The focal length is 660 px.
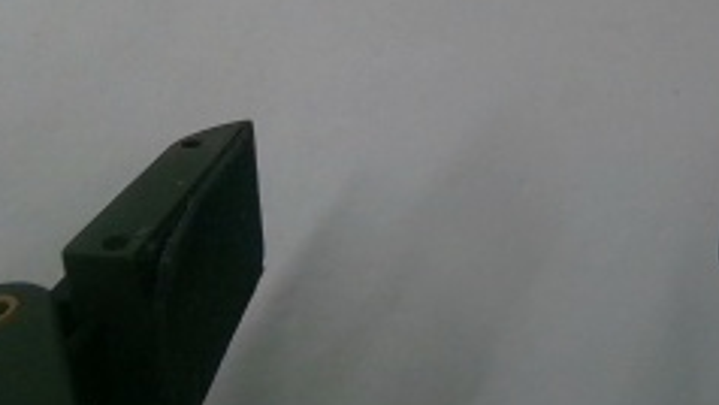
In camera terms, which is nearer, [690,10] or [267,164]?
[267,164]

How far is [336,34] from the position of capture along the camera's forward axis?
0.155 m

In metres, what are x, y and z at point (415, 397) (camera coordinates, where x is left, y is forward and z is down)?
(-0.011, 0.128, 0.037)

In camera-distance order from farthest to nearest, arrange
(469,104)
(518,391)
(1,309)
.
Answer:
(469,104), (518,391), (1,309)

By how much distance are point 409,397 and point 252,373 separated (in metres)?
0.030

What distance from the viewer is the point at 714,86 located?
0.158m

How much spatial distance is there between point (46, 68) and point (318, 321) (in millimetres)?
80

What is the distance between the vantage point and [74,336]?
0.226 ft

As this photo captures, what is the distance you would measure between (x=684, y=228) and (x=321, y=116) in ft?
0.282

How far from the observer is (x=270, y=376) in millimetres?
127

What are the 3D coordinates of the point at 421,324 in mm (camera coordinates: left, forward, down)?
(-13, 132, 24)

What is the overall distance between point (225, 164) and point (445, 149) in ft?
0.235

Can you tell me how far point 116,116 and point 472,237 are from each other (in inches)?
3.15

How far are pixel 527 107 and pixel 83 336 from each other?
11.2 cm

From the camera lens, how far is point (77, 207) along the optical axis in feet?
0.447

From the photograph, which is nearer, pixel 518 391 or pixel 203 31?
pixel 518 391

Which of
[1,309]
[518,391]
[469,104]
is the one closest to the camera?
[1,309]

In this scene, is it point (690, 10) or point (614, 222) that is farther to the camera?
point (690, 10)

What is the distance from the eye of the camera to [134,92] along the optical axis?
14.6 centimetres

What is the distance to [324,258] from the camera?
0.136 metres

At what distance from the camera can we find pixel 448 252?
0.138 m

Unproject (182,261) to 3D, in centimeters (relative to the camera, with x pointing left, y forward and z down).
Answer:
(1.9, 7.3, 0.6)

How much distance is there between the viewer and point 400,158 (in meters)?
0.145
